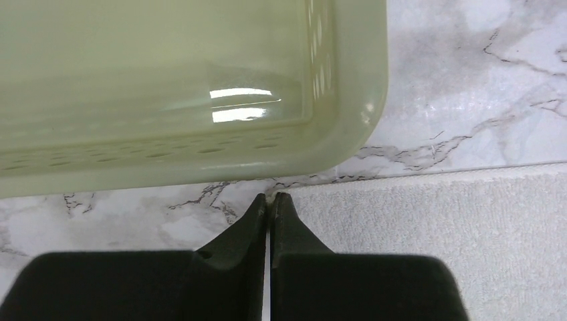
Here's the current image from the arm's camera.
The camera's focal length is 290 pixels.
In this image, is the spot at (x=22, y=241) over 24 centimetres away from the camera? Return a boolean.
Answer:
false
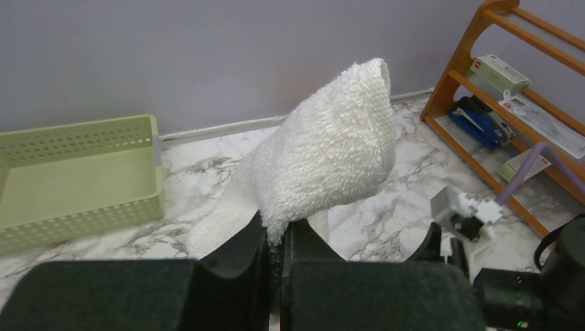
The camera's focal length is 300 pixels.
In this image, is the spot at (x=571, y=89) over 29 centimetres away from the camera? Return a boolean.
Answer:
true
